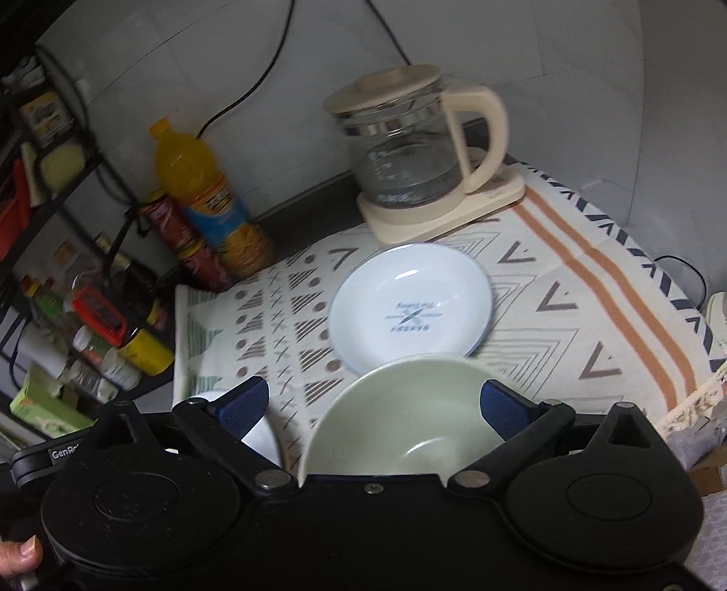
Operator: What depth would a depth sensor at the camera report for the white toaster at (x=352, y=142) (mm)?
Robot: Not in frame
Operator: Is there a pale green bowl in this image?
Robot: Yep
